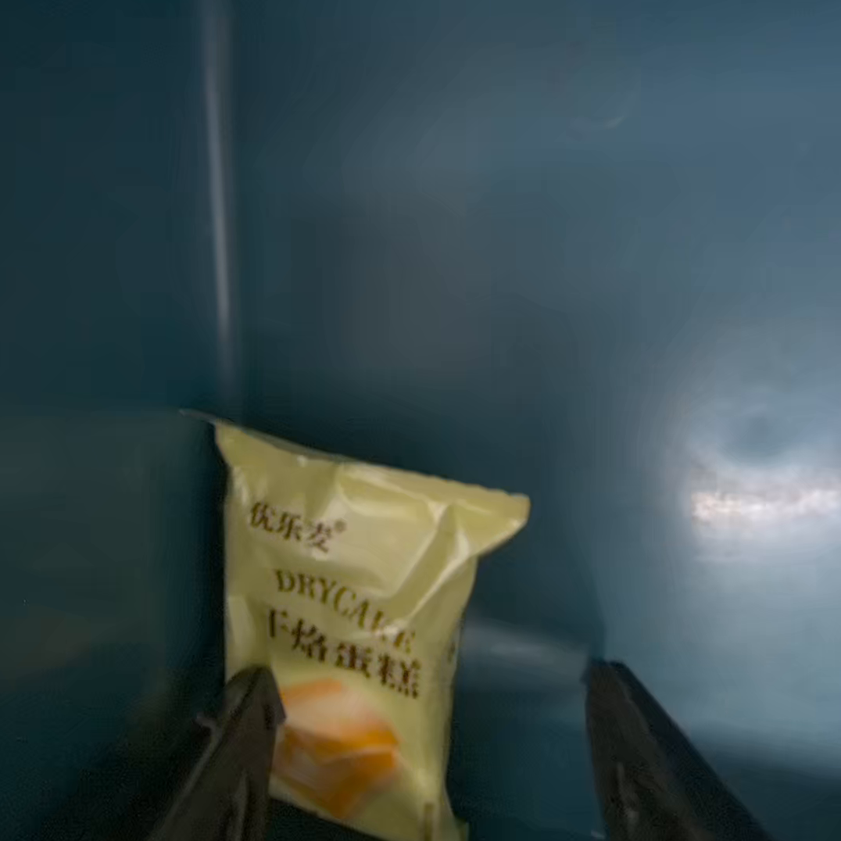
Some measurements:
Input: what in-plane offset gets the end effector aligned with the yellow packet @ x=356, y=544 in the wrist cam view
Round it.
Output: 1 cm left, 3 cm up.
